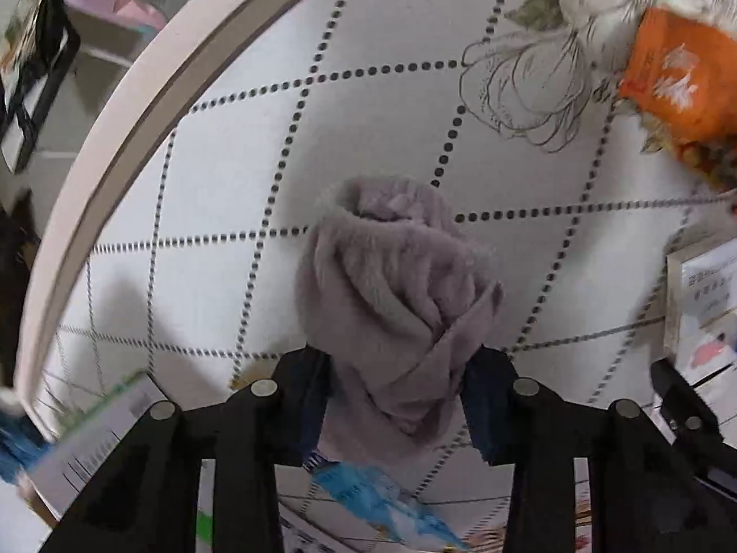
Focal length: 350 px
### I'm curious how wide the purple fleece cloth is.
Approx. 5.1 centimeters

